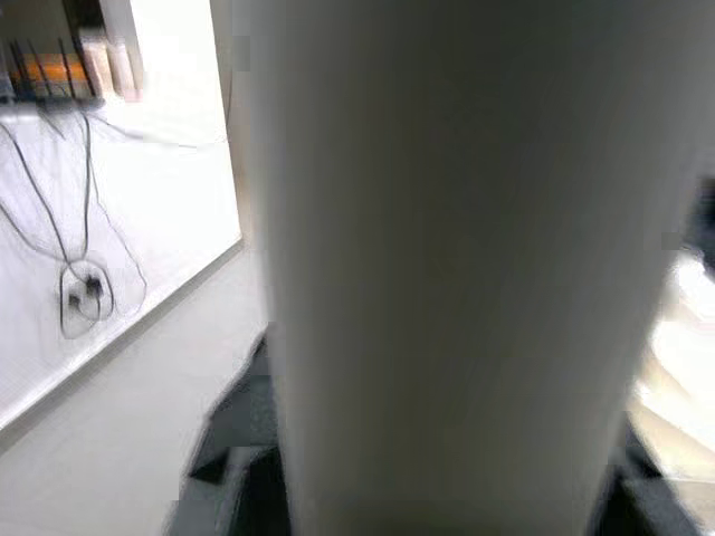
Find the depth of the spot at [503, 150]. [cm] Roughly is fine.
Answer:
roughly 6 cm
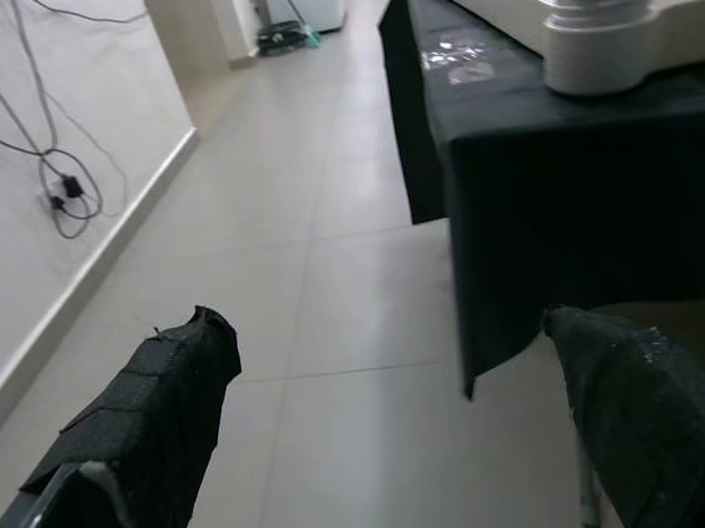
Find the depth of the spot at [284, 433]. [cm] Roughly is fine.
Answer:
roughly 98 cm
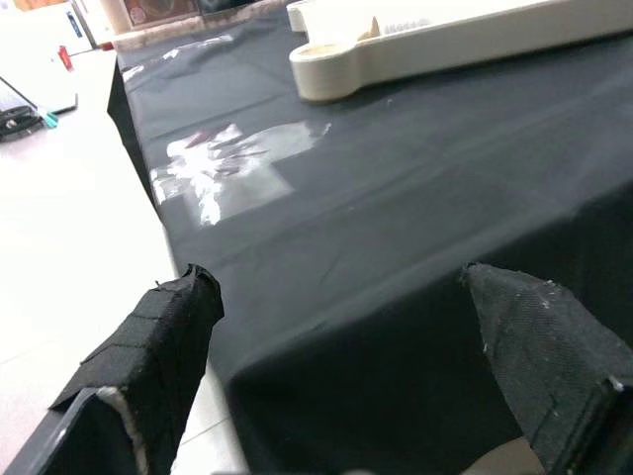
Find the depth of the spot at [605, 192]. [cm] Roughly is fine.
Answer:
roughly 19 cm
